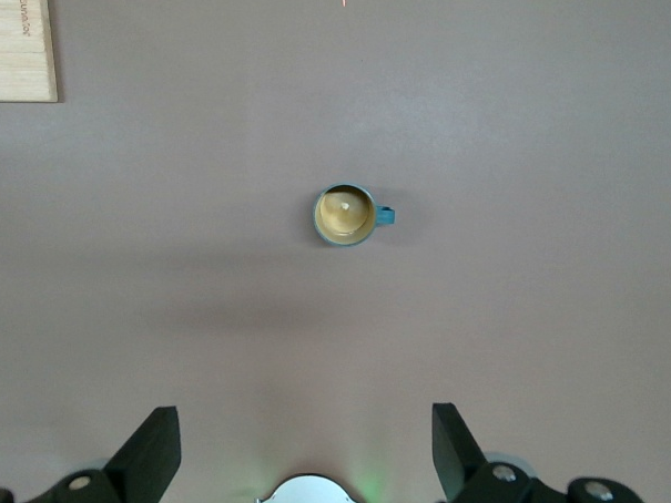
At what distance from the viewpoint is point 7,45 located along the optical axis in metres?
0.601

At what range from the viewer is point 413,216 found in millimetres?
638

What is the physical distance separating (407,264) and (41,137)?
58.0 centimetres

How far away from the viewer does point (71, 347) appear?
70.2 centimetres

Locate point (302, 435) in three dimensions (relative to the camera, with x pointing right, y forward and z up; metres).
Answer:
(-0.056, 0.718, -0.311)

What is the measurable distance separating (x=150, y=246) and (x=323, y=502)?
19.47 inches

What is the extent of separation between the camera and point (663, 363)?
667mm

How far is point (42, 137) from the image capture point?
63.5 centimetres

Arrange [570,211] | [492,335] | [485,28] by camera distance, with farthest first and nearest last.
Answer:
[492,335]
[570,211]
[485,28]

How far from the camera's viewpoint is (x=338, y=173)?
0.630m

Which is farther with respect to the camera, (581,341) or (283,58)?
(581,341)

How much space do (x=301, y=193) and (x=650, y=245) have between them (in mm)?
524

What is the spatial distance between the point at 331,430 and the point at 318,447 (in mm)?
39

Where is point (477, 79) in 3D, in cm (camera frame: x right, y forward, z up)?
(19.7, 59.6, 24.0)

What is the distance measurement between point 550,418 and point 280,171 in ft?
1.924

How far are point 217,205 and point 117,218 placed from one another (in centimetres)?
16.0

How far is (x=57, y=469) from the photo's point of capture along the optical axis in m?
0.751

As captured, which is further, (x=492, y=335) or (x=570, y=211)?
(x=492, y=335)

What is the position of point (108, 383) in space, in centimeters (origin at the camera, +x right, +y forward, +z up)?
(-38.2, 71.3, -22.3)

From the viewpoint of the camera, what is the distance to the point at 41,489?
2.495 ft

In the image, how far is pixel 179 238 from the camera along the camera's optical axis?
658 mm

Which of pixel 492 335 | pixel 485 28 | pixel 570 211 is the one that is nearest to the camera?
pixel 485 28

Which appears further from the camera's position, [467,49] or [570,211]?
[570,211]
